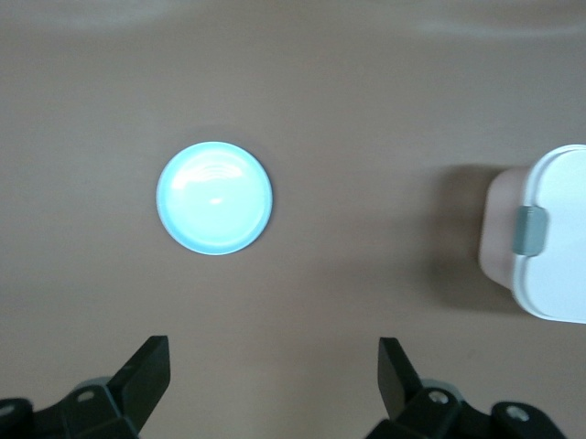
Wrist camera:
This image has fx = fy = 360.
teleop here, will the light blue plate fit between the pads at 4in open? Write 1 for yes and 0 for no. 0
